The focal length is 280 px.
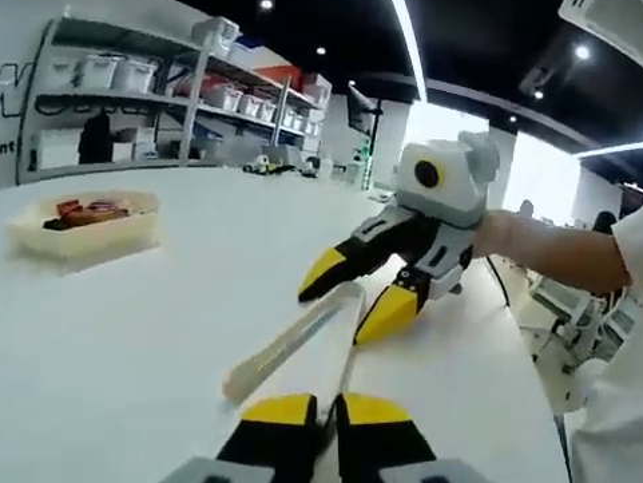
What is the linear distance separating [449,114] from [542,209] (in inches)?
106.28

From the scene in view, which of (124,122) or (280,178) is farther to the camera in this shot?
(124,122)

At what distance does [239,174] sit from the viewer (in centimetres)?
109.8

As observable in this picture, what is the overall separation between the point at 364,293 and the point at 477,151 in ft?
0.483

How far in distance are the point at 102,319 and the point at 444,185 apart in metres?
0.258

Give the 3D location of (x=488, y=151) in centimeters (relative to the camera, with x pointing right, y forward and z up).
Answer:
(13.0, 18.6, 7.4)

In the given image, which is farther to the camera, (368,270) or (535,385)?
(368,270)

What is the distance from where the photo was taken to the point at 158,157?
2.167m

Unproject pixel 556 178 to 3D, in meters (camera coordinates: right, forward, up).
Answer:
(4.786, 4.185, 1.444)

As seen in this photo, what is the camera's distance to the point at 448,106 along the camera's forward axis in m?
4.931

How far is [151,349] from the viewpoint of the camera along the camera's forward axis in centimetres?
12.4

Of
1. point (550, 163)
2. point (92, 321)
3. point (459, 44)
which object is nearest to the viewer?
point (92, 321)

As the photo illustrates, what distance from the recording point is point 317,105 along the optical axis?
4.457 m

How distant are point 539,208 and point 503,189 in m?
0.885

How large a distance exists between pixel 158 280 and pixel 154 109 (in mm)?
2909

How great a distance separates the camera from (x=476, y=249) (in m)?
0.255

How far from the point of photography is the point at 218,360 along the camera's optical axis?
131 millimetres

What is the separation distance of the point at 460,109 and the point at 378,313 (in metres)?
6.064

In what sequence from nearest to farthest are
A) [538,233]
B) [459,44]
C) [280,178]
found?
[538,233], [280,178], [459,44]

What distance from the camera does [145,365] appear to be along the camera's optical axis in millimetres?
112

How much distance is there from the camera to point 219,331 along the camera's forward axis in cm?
15.6

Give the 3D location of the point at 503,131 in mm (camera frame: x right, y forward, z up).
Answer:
(3707, 4633, 2365)

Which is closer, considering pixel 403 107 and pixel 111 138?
pixel 111 138
